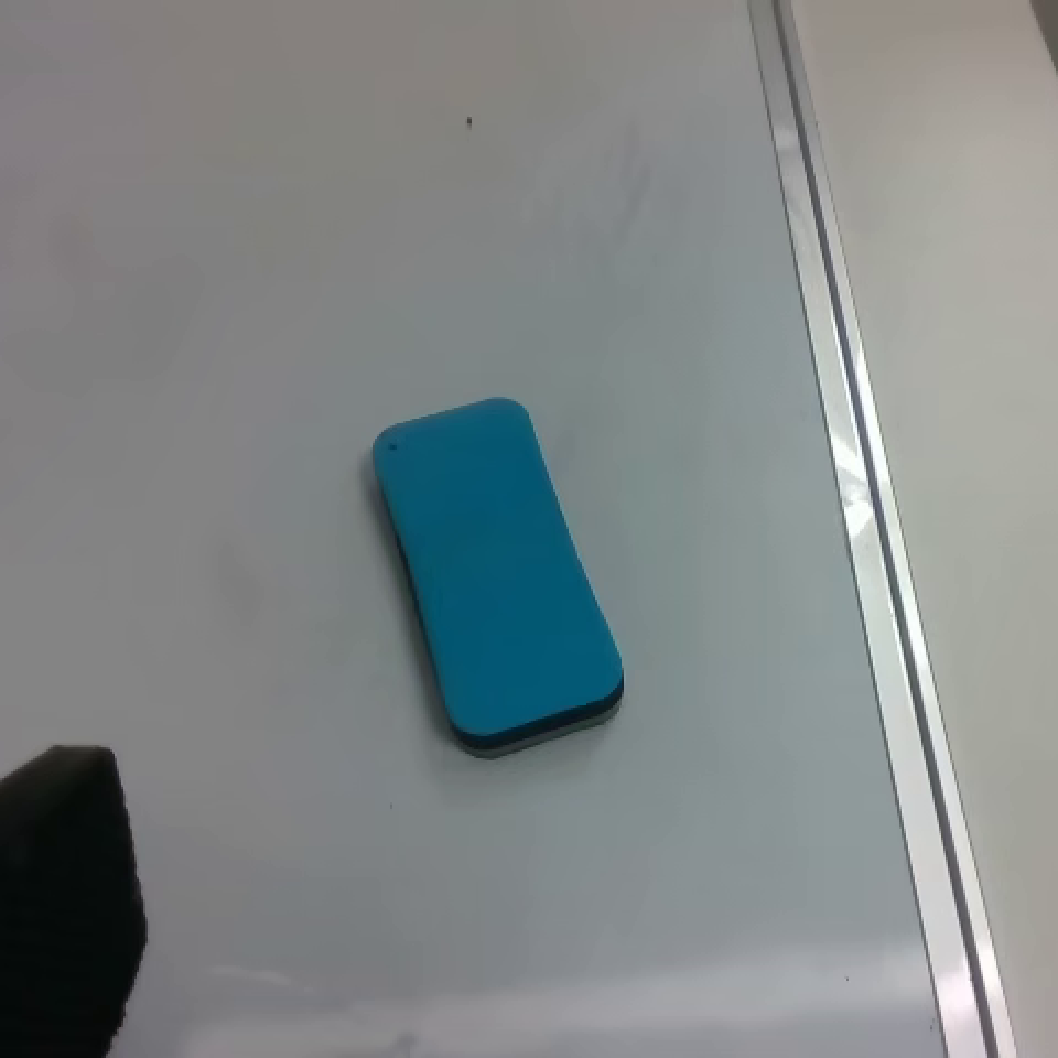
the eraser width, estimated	0.054 m
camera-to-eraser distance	0.429 m
